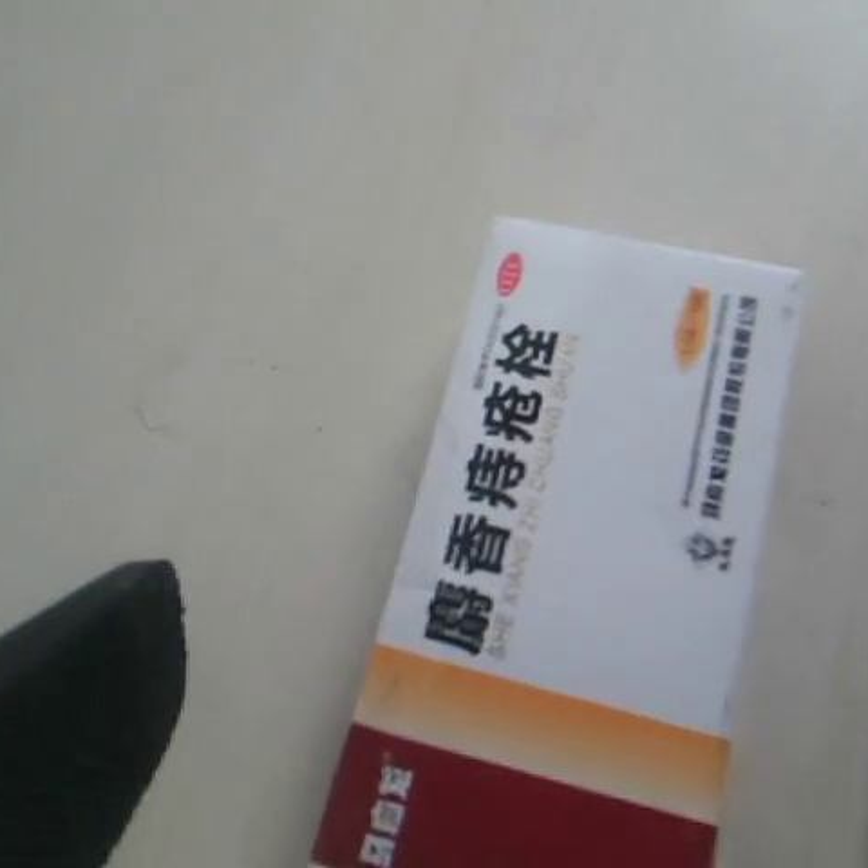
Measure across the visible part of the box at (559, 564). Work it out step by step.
Physical span ≈ 5.3 cm
Edges: (406, 541), (749, 594)
Span in pixels = √((749 - 406)² + (594 - 541)²) = 347 px
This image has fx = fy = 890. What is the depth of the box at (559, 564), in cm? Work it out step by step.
Distance from the camera = focal length × physical span / span in pixels = 890 × 5.3 / 347 = 13.6 cm
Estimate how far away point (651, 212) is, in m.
0.20
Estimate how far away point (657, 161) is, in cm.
20.3
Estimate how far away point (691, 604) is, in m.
0.13
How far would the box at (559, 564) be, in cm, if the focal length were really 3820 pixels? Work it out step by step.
Distance from the camera = focal length × physical span / span in pixels = 3820 × 5.3 / 347 = 58.3 cm
